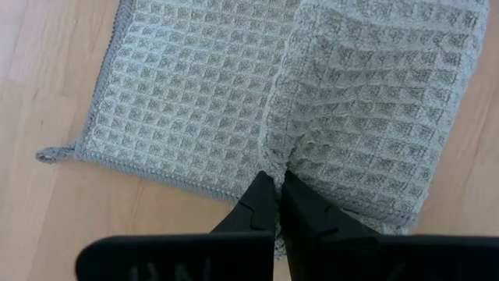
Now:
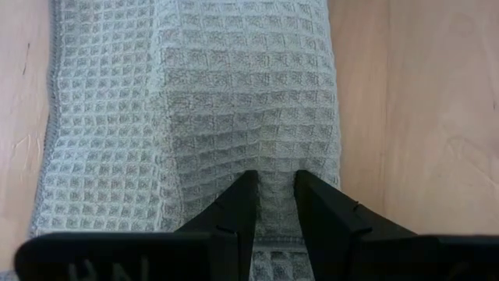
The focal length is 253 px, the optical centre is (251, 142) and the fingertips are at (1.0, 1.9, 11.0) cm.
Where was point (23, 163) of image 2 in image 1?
[85, 41]
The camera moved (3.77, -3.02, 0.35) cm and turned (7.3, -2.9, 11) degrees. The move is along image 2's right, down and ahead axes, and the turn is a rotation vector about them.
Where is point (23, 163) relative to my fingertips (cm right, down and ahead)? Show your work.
Same point in image 1: (85, 41)
Lens distortion: small
Corrected for the turn = (85, 41) rotated by (-7.3, 2.9, -11) degrees = (96, 109)
Shift in x = 96 - 23 = 73 px
Pixels from centre = 96 - 251 = -155 px
Depth = (focal length * move right - pixels from centre * move ahead) / shift = (253 * 3.77 - (-155) * 0.35) / 73 = (953.81 - (-54.25)) / 73 = 1008.06 / 73 = 13.8 cm
Right of the camera: about -12.6 cm
Down from the camera: about 1.1 cm
Offset = (right, down, depth) - fingertips = (-12.6, 1.1, 13.8) - (1.0, 1.9, 11.0) = (-13.6, -0.8, 2.8) cm
Is that point where the fingertips would close? no
